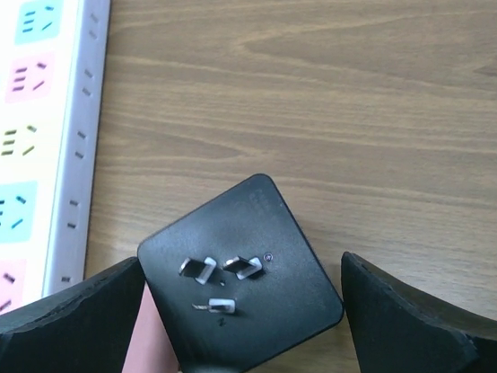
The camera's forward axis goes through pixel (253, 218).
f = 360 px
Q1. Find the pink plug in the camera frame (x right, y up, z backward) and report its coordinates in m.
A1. -0.045, -0.063, -0.156

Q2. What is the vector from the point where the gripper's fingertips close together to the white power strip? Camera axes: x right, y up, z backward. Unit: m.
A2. -0.125, 0.098, -0.058

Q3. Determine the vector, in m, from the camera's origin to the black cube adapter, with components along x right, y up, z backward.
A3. -0.003, -0.024, -0.118

